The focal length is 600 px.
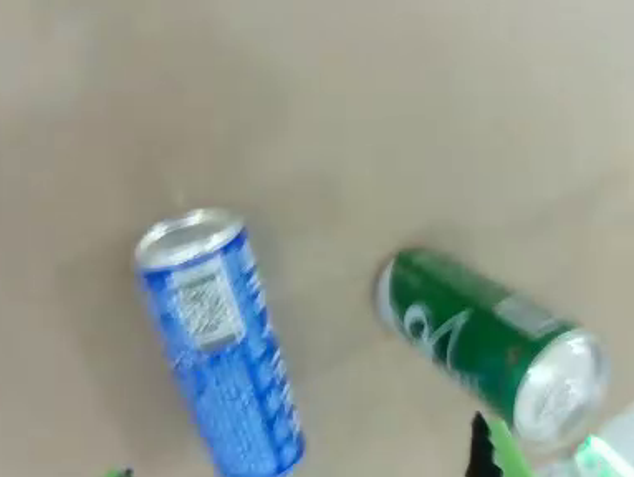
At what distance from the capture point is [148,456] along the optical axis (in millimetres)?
316

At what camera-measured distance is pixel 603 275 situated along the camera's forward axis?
0.41 m

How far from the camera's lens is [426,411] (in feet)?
1.25

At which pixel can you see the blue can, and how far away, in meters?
(220, 350), 0.262 meters

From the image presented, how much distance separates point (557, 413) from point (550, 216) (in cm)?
17.7

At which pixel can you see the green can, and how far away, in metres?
[494,350], 0.244 metres

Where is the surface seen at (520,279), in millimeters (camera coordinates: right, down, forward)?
(135, 25, 383)

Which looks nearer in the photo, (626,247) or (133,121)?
(133,121)

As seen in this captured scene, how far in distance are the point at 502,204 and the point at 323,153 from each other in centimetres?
12.5

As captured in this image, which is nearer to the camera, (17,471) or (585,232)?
(17,471)

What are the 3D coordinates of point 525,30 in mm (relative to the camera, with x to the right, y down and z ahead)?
(128, -127, 339)

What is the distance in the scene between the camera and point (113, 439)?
0.30 m

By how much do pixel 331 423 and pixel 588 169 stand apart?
0.24 meters

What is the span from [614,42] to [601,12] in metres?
0.02

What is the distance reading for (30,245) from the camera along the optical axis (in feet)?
0.87

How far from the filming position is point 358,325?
344 mm

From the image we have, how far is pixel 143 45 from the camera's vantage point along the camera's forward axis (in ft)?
0.87

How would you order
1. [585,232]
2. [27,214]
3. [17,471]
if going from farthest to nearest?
[585,232], [17,471], [27,214]

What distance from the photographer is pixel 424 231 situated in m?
0.34
